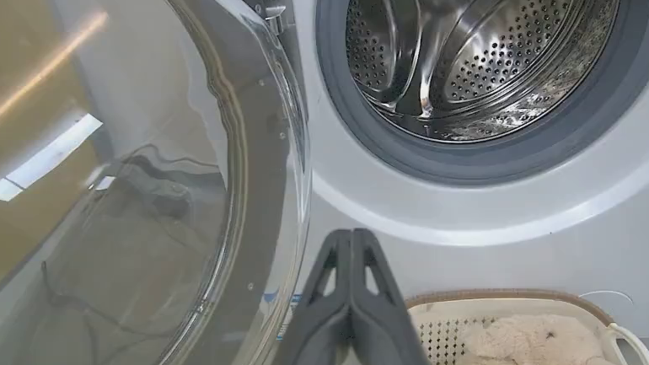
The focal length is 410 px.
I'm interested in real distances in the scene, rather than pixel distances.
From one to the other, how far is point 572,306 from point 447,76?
476 mm

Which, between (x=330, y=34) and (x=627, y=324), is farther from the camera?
(x=627, y=324)

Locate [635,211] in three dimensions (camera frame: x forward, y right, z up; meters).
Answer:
(0.454, 0.370, -0.033)

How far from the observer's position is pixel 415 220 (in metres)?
0.520

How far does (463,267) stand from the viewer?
53.4 centimetres

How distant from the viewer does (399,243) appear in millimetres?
523

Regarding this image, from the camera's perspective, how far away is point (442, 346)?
0.561m

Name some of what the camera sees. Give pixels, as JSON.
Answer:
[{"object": "glass", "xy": [34, 218]}]

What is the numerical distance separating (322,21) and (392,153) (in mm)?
160

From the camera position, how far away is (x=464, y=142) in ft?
1.646

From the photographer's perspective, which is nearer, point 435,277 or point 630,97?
point 630,97

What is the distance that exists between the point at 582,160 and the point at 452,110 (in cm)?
39.2

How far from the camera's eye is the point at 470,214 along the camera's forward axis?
505mm

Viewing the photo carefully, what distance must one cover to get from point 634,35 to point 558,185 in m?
0.174

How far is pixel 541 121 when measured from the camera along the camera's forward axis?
476mm

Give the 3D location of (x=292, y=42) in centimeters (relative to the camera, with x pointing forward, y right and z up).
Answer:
(41.2, -3.1, 13.4)

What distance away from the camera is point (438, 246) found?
0.519m
